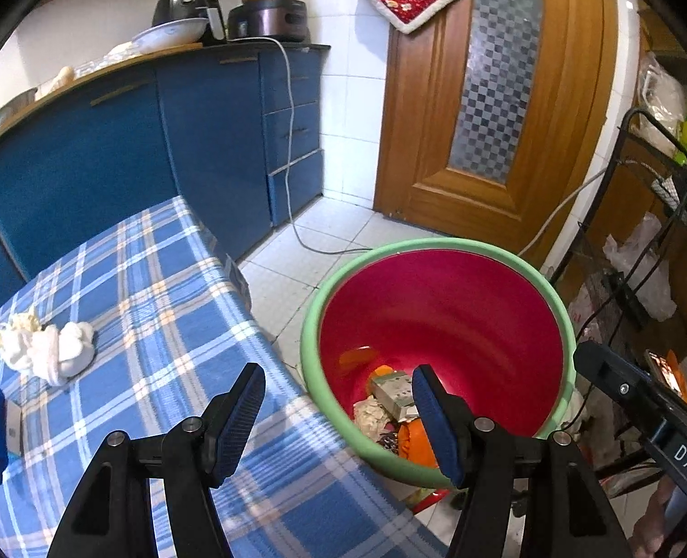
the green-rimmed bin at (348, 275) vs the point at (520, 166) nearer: The green-rimmed bin at (348, 275).
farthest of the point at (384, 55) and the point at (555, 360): The point at (384, 55).
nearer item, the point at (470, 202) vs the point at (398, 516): The point at (398, 516).
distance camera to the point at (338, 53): 35.6 in.
